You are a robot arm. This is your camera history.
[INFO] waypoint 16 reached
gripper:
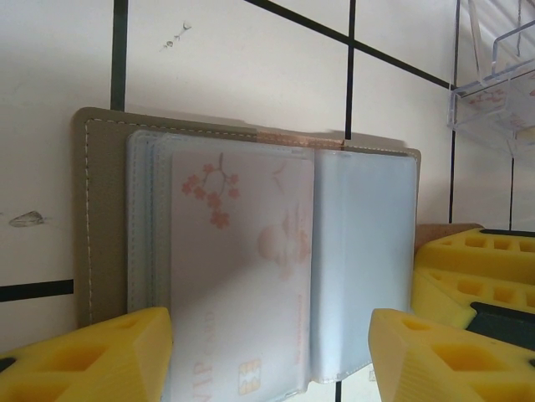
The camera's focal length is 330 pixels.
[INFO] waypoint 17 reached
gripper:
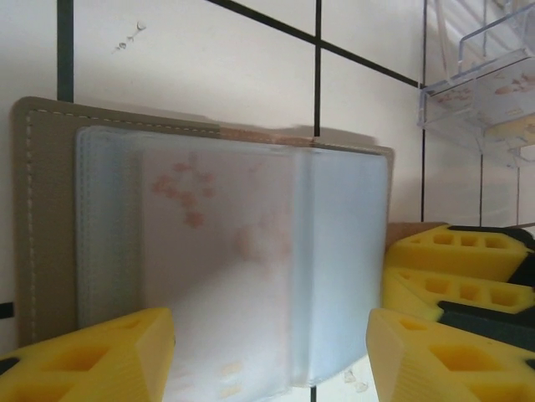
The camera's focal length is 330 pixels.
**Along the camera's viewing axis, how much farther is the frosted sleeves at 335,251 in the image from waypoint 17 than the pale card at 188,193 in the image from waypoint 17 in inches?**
Approx. 1.6 inches

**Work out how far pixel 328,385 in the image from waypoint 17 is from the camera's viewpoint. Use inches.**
Approx. 6.3 inches

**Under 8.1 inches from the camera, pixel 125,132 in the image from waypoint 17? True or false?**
True

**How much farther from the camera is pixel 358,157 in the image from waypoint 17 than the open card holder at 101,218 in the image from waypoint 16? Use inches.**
2.2 inches

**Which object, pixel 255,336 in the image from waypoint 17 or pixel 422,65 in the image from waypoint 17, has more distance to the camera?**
Pixel 422,65 in the image from waypoint 17

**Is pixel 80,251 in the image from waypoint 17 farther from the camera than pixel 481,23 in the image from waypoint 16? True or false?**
False

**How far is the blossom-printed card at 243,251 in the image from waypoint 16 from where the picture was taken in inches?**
Approx. 4.3 inches

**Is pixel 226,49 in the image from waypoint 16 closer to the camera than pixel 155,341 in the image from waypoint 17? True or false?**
False

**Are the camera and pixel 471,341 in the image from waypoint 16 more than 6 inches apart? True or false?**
False

